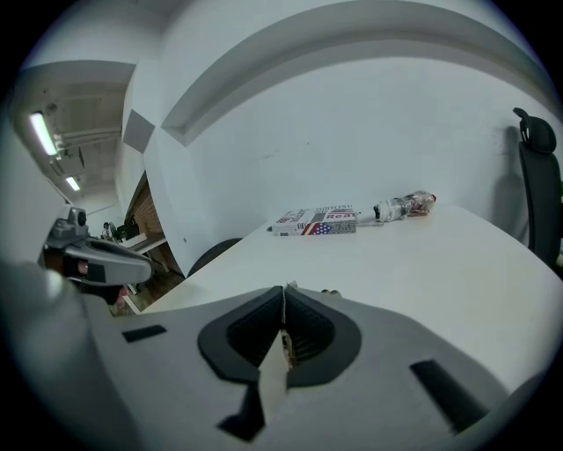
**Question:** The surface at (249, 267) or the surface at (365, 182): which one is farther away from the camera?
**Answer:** the surface at (365, 182)

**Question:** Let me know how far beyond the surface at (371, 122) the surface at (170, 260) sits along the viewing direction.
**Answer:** 132.8 centimeters

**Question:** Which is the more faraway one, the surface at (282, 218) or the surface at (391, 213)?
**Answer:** the surface at (282, 218)

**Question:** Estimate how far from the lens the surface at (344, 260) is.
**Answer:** 24.2 centimeters

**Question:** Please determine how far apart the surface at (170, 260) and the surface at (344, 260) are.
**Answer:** 239.7 centimeters

